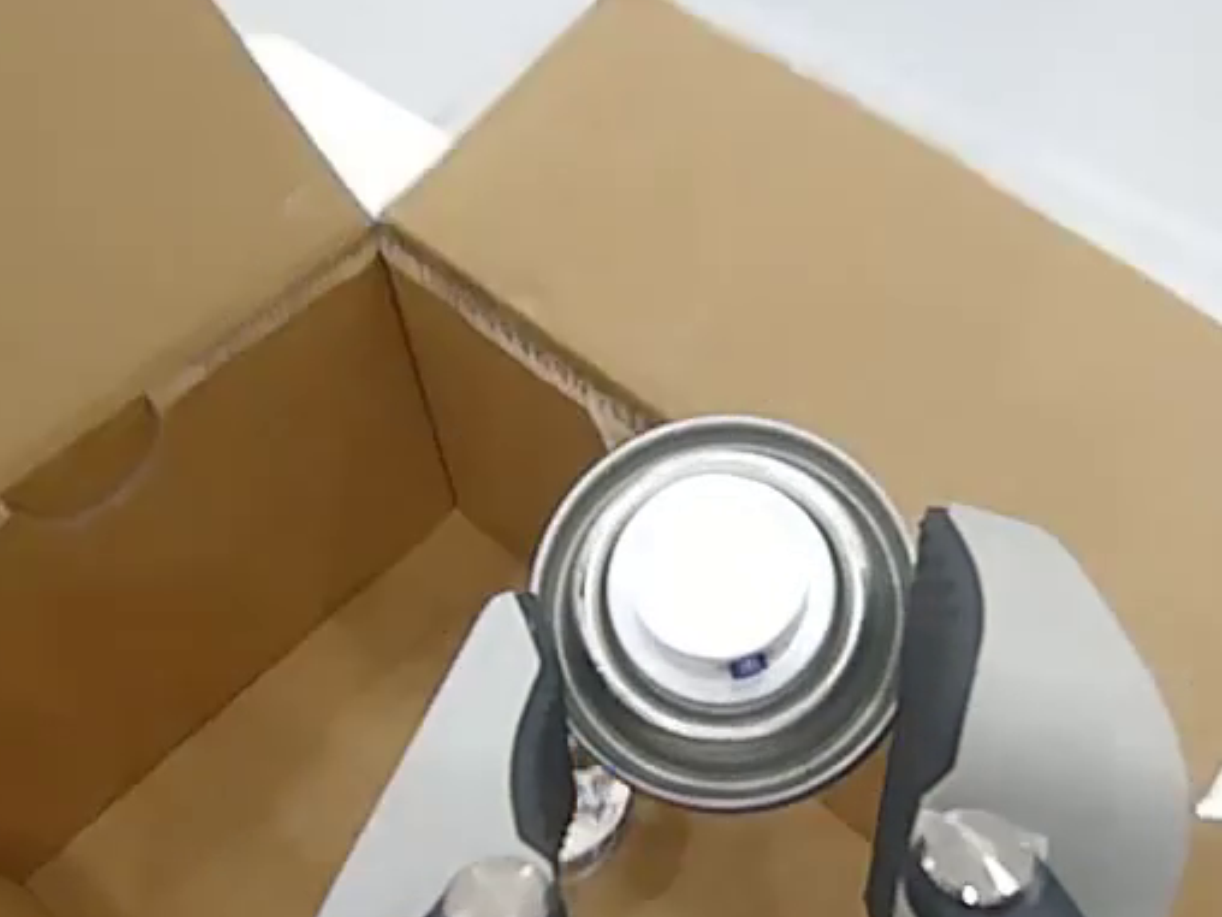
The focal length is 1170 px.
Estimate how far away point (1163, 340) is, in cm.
32.4
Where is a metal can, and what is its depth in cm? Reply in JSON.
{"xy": [718, 583], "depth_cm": 11.7}
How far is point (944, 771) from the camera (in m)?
0.095
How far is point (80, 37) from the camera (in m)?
0.304
